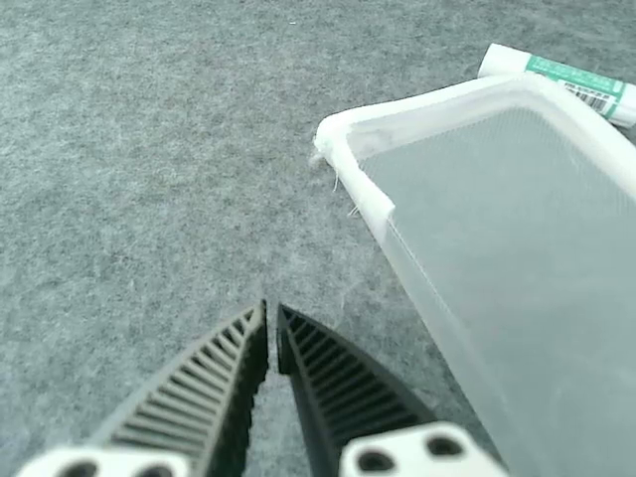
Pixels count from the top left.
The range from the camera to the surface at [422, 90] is 27.8 centimetres.
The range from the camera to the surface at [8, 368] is 19.4 centimetres.
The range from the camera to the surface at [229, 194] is 24.1 centimetres.
